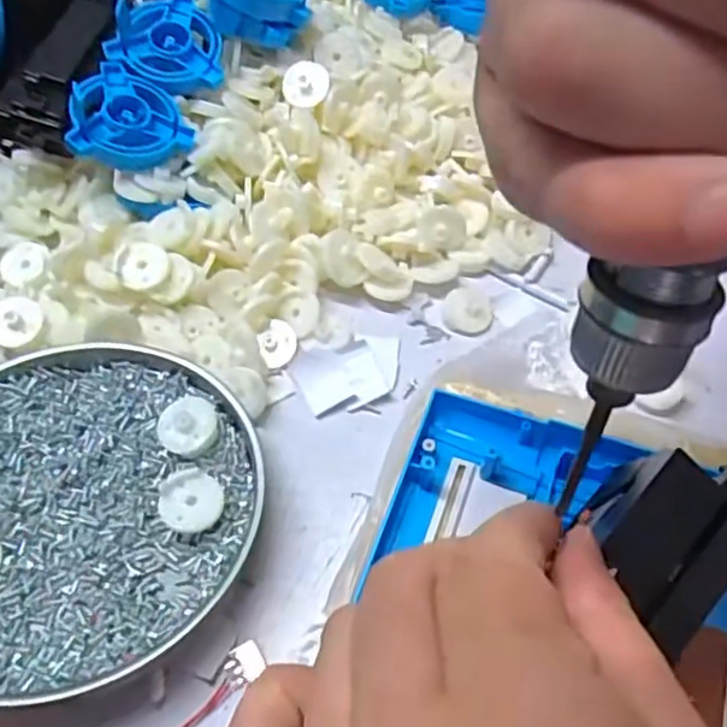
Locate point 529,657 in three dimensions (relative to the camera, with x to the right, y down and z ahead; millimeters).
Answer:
(27, 48, 119)

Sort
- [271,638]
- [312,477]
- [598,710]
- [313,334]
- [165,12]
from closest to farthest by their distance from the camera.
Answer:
1. [598,710]
2. [271,638]
3. [312,477]
4. [313,334]
5. [165,12]

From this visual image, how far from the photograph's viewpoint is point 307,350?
32.2 centimetres

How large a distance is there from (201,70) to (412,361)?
0.175 m

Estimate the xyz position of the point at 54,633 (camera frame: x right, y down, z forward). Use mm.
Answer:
(-104, 91, 247)

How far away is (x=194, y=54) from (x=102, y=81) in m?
0.045

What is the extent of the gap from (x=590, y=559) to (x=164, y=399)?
0.613 ft

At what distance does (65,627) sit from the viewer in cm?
24.8

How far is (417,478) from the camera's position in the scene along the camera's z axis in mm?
262

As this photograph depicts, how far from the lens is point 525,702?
113 mm

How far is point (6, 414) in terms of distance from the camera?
0.289m

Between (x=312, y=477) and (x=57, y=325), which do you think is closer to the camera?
(x=312, y=477)

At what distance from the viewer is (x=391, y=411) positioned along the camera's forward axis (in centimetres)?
31.3

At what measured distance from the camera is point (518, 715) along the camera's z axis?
0.112 m

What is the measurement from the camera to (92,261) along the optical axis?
0.325m

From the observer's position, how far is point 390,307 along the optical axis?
0.342 meters

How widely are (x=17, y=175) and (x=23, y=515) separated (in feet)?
0.574

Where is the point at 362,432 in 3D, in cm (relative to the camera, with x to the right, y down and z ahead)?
(0.0, 2.9, 30.8)

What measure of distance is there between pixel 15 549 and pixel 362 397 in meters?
0.144

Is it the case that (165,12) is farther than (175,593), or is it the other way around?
(165,12)

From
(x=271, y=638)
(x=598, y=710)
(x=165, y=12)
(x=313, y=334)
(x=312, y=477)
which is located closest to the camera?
(x=598, y=710)

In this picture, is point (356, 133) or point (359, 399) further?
point (356, 133)
